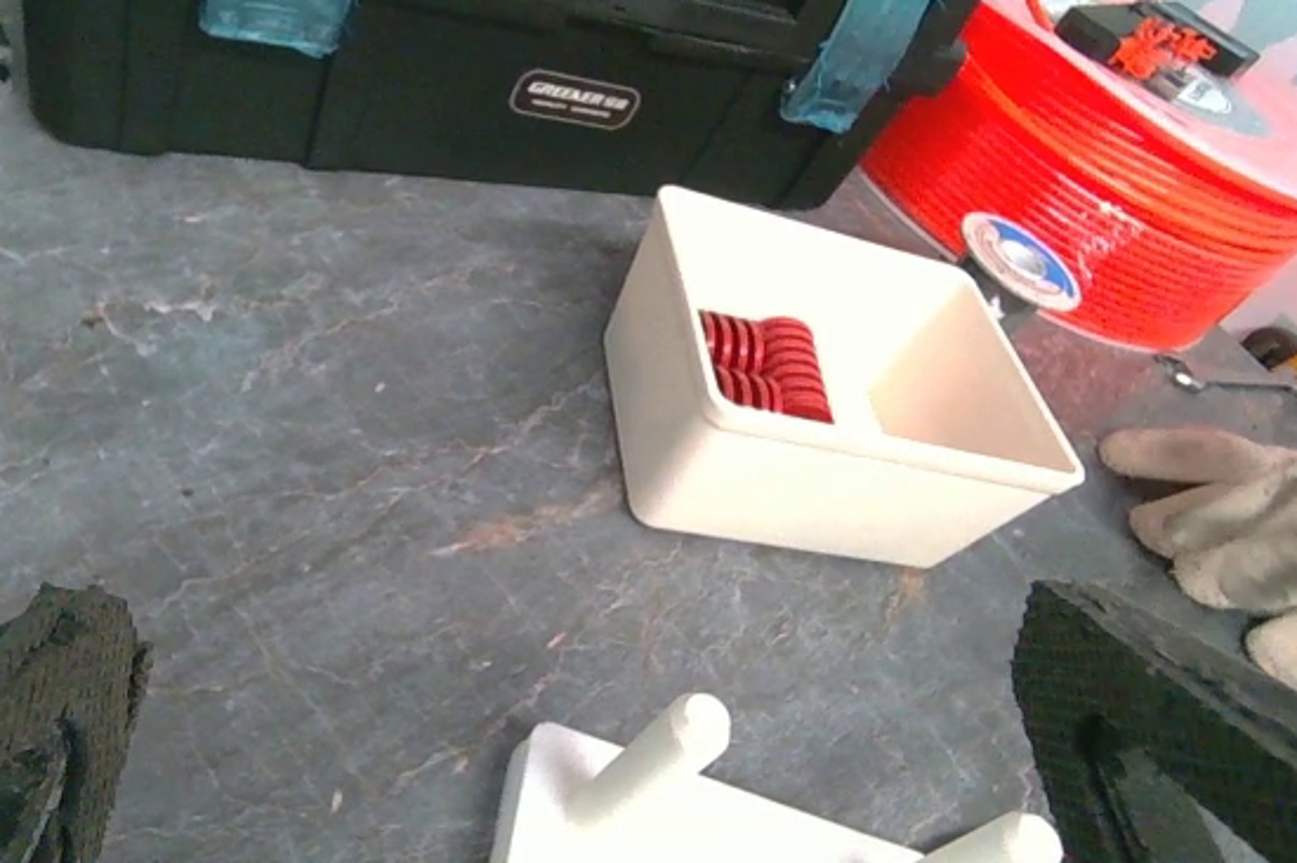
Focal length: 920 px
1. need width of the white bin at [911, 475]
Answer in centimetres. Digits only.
17.4
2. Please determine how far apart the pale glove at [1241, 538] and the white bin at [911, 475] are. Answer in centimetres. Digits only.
21.5
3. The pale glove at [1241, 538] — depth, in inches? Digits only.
15.8
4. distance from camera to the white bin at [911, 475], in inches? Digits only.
11.7
